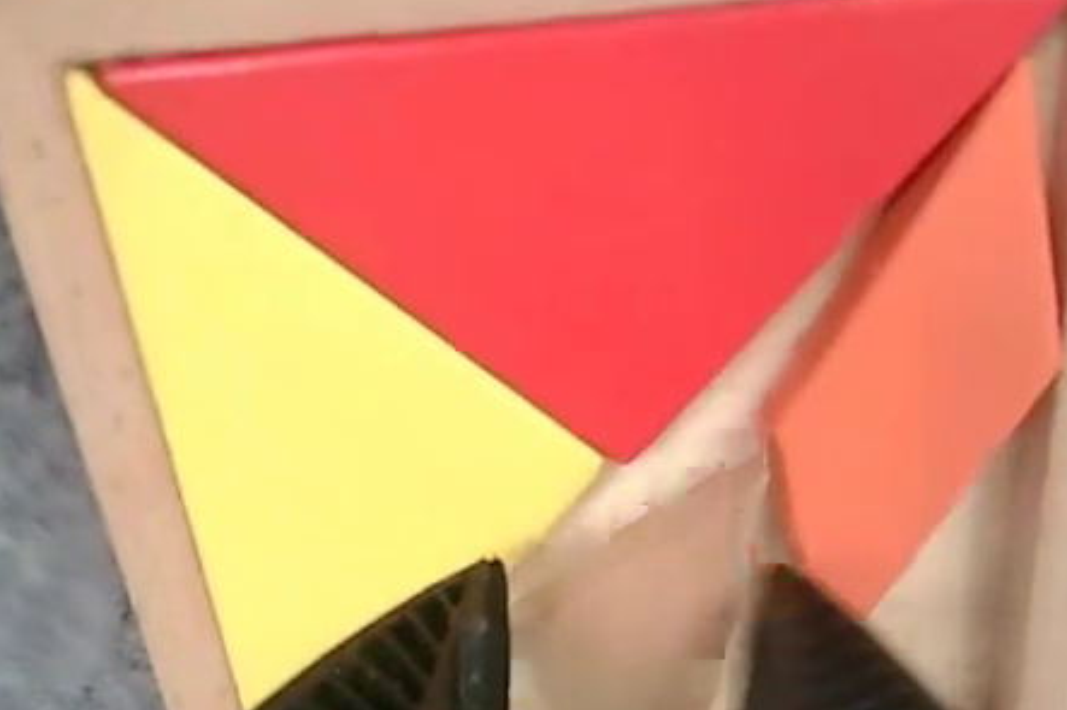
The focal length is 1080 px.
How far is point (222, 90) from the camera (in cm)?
10.6
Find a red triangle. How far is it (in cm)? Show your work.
Pixel: (588, 198)
Edge pixels: (588, 20), (628, 456)
Apparent size = sqrt((628 - 588)^2 + (456 - 20)^2) = 438 px
Physical size: about 4.8 cm
Distance from the camera = focal length * physical size / apparent size = 1080 * 4.8 / 438 = 11.8 cm
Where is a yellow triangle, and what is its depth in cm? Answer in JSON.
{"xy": [355, 463], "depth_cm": 12.6}
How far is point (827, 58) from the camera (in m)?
0.110
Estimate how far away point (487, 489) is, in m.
0.129
